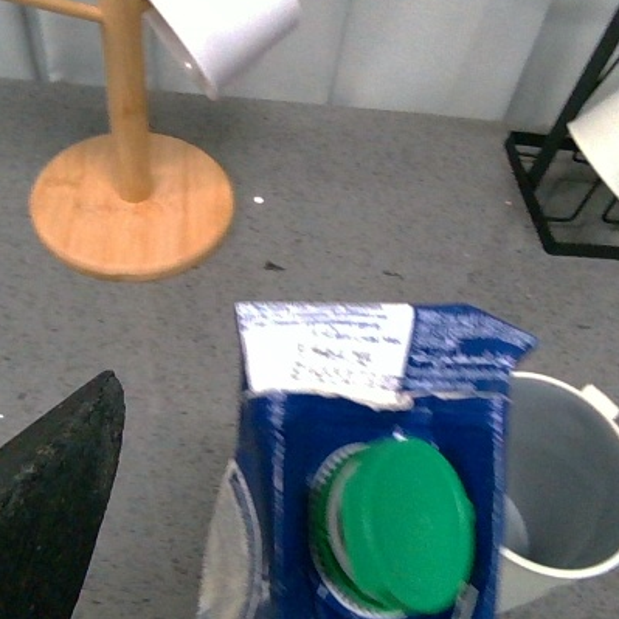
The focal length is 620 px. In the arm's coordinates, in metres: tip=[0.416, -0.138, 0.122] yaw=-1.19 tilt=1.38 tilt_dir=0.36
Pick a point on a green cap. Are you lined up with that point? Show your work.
Green cap: pixel (405, 545)
Where the gripper would land if it went straight down: (363, 452)
Gap right in the picture ~ 0.008 m
Gap up in the picture ~ -0.014 m
Picture right, in the arm's axes = (cos(yaw), sin(yaw)) = (cos(-1.19), sin(-1.19)) = (0.372, -0.928)
Picture up, in the arm's axes = (-sin(yaw), cos(yaw)) = (0.928, 0.372)
Move = gap right * picture right + gap up * picture up = 0.008 * (0.372, -0.928) + (-0.014) * (0.928, 0.372) = (-0.010, -0.013) m
New position = tip + move = (0.416, -0.138) + (-0.010, -0.013) = (0.406, -0.151) m
Length of the move = sqrt((-0.010)**2 + (-0.013)**2) = 0.016 m
Lined up (within 0.02 m)? 0.016 < 0.02, so yes
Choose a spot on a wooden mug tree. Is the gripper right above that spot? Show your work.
Wooden mug tree: pixel (132, 204)
Where the gripper would land if it went straight down: (363, 452)
Gap right in the picture ~ -0.109 m
Gap up in the picture ~ 0.272 m
Picture right, in the arm's axes = (cos(yaw), sin(yaw)) = (cos(-1.19), sin(-1.19)) = (0.372, -0.928)
Picture up, in the arm's axes = (-sin(yaw), cos(yaw)) = (0.928, 0.372)
Move = gap right * picture right + gap up * picture up = -0.109 * (0.372, -0.928) + 0.272 * (0.928, 0.372) = (0.212, 0.202) m
New position = tip + move = (0.416, -0.138) + (0.212, 0.202) = (0.628, 0.064) m
Length of the move = sqrt(0.212**2 + 0.202**2) = 0.293 m
Lined up (within 0.02 m)? 0.293 >= 0.02, so no
